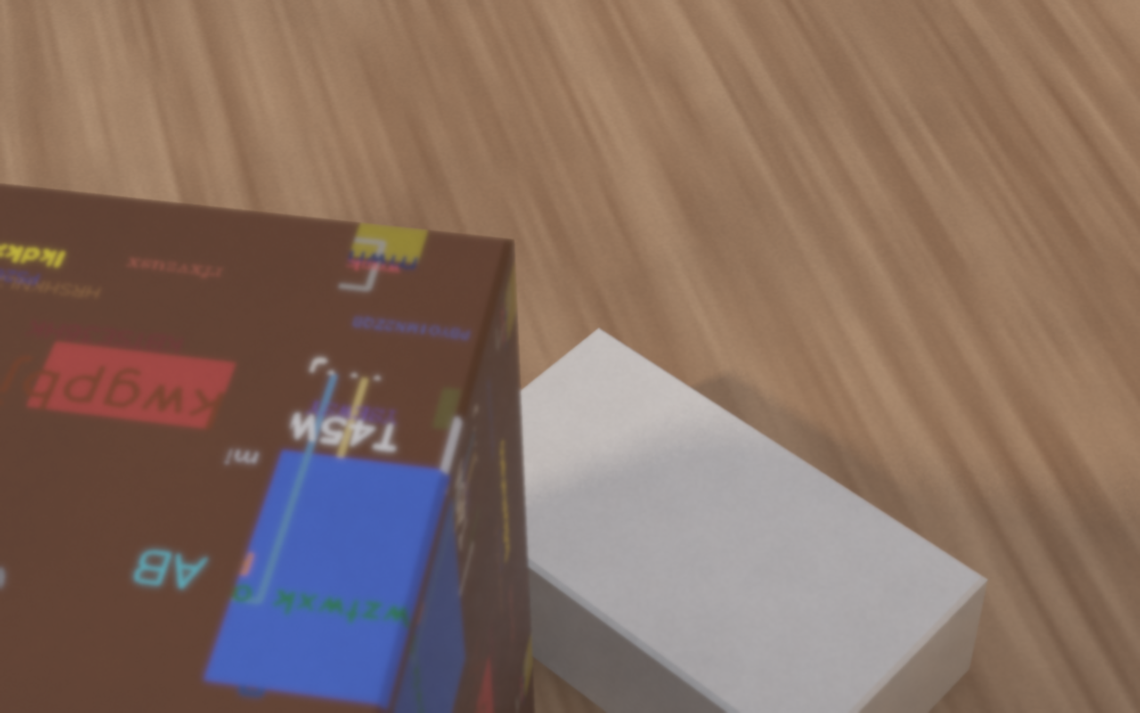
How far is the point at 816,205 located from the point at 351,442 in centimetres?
21.6

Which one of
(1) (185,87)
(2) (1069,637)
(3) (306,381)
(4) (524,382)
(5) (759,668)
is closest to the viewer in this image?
(3) (306,381)

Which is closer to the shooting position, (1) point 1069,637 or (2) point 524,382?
(1) point 1069,637

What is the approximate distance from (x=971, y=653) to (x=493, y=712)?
105 mm

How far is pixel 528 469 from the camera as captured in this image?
34.0 centimetres

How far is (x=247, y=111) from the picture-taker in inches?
17.23

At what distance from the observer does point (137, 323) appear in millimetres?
227

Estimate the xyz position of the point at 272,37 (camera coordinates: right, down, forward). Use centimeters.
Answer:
(-6.2, -6.6, 45.4)

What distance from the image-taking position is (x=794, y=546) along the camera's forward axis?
1.080 ft

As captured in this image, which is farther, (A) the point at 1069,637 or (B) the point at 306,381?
(A) the point at 1069,637

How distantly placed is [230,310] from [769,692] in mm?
117

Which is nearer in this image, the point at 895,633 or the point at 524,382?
the point at 895,633

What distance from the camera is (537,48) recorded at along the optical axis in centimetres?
45.0

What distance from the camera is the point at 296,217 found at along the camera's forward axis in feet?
0.779

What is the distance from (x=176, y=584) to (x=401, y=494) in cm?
2.3

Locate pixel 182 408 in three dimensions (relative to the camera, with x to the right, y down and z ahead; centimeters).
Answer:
(-3.9, 0.5, 21.9)

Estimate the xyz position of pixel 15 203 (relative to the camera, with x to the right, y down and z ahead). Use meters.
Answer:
(-0.061, -0.017, 0.240)

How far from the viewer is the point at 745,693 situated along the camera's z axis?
0.311 meters

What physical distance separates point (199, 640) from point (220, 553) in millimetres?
10

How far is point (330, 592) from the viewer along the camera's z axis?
203mm

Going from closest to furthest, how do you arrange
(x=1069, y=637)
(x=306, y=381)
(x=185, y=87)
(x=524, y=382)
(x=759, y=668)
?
(x=306, y=381), (x=759, y=668), (x=1069, y=637), (x=524, y=382), (x=185, y=87)

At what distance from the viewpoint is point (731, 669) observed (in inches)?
12.36

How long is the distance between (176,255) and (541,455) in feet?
0.386
